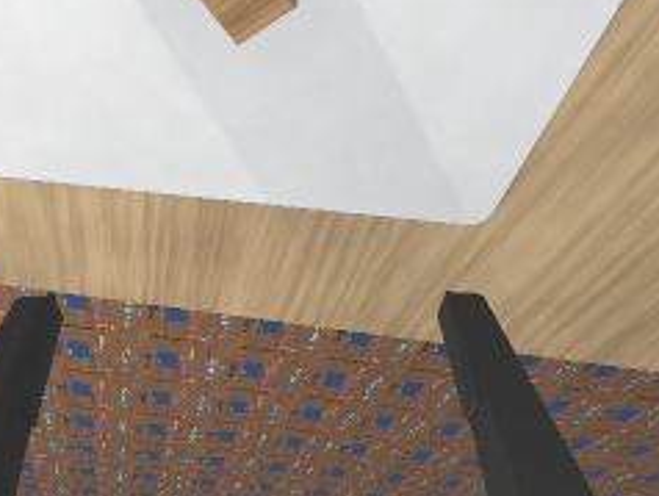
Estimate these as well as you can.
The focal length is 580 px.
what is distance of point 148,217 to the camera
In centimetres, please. 30.4 centimetres
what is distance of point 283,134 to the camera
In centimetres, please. 26.7 centimetres
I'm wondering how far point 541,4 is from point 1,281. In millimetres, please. 325 millimetres
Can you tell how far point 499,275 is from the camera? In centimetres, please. 36.1 centimetres
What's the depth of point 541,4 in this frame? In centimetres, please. 23.0 centimetres
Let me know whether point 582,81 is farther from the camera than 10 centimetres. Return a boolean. true
